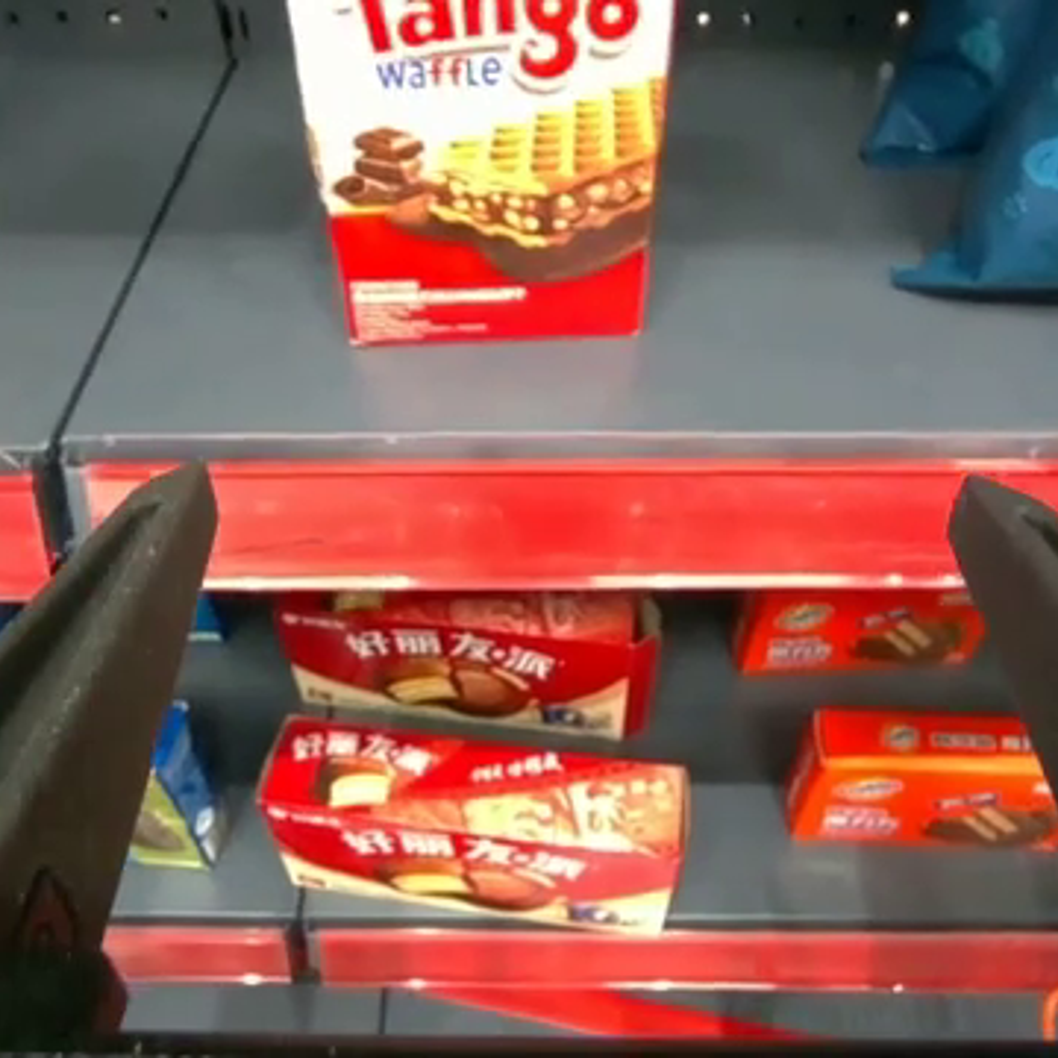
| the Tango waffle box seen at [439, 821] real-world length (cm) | 23.1 |
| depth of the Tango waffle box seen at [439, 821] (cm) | 52.3 |
